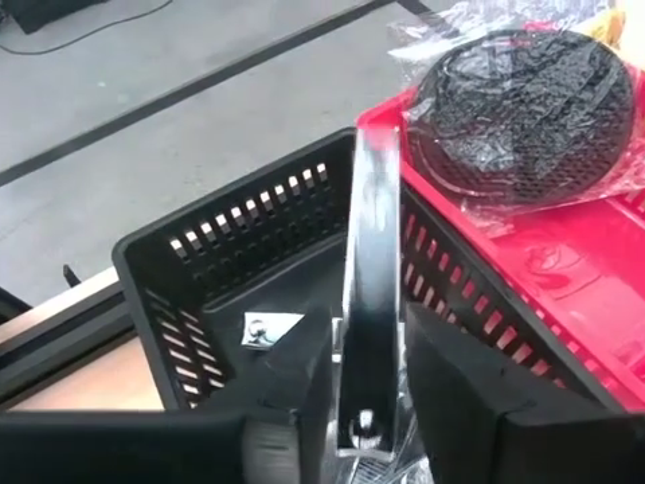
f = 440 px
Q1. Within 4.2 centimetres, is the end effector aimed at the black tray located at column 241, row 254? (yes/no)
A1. no

